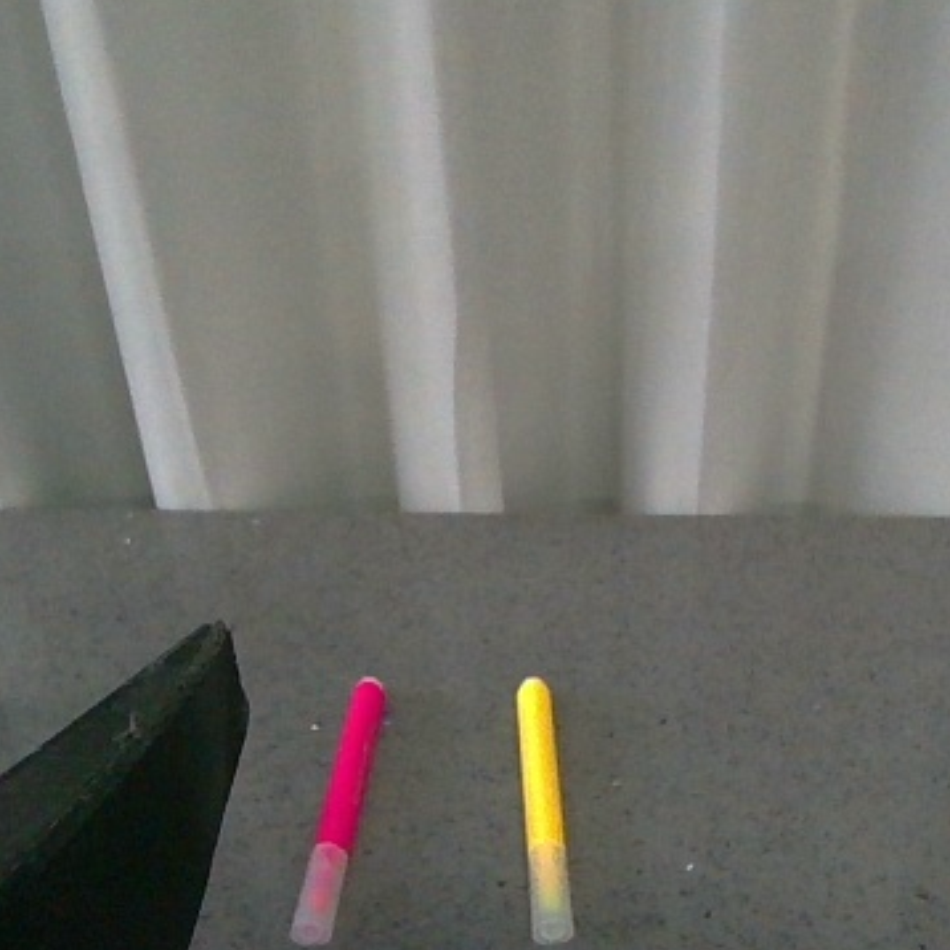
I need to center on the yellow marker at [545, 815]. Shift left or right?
left
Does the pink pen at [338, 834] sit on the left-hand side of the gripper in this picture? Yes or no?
yes
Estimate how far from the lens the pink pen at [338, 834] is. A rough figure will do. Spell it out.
four hundred twenty-four millimetres
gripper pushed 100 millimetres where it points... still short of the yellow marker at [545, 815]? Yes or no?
yes
